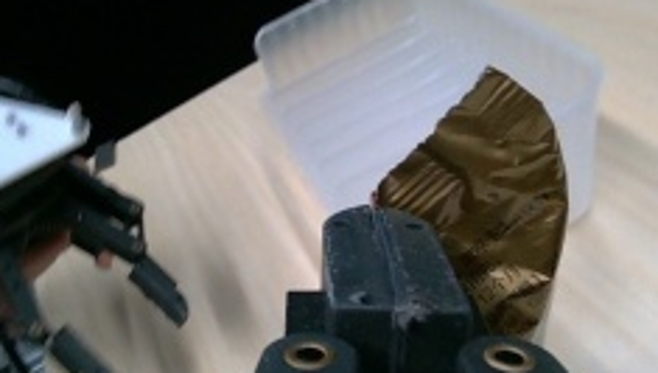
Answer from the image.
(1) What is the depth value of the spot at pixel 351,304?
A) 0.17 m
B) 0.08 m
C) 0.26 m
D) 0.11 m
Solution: B) 0.08 m
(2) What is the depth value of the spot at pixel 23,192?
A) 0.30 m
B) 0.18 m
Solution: A) 0.30 m
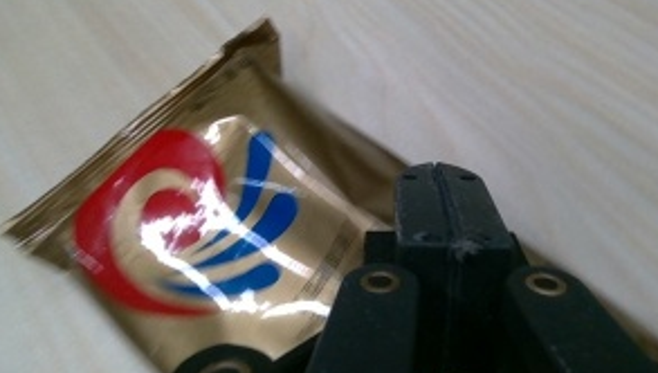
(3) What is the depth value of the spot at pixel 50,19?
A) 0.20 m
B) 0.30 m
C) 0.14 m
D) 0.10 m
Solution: A) 0.20 m
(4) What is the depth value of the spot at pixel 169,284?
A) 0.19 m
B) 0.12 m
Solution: B) 0.12 m
